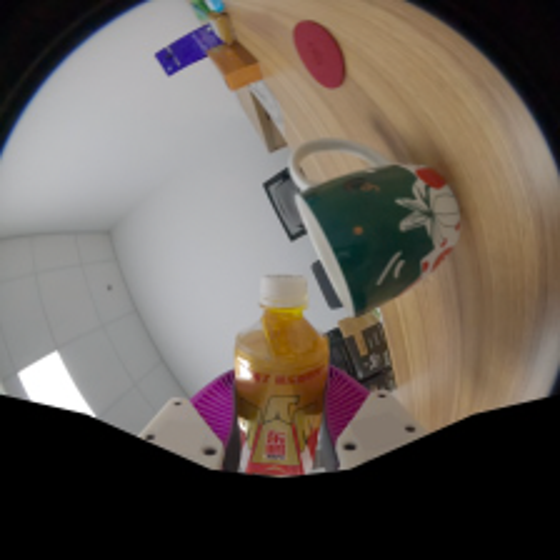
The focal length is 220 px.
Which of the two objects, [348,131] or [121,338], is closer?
[348,131]

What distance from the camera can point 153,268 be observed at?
177.2 cm

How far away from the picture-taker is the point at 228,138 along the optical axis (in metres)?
1.503

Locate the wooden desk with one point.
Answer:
(488, 226)

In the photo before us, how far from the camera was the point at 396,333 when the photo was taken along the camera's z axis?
1.266ft

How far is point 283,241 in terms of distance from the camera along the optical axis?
1.633 metres

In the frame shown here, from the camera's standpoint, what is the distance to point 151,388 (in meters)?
1.576

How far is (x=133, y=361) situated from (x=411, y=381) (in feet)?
6.823

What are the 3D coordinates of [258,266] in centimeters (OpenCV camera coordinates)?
(-17.4, -9.7, 167.7)

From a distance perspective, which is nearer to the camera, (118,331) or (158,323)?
(118,331)

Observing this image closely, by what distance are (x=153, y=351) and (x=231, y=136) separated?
2147mm

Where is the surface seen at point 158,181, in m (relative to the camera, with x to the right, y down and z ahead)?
(-1.076, -0.856, 1.554)

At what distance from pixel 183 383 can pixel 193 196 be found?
6.035 ft

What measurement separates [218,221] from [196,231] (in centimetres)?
21.7

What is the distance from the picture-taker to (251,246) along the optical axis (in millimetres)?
1659

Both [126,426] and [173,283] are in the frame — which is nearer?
[126,426]

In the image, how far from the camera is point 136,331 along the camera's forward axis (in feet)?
5.772

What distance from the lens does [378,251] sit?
0.084 metres

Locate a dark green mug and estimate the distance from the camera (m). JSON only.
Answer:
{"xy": [371, 221], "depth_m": 0.083}

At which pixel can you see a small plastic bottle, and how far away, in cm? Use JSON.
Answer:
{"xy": [278, 388], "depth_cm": 9.6}
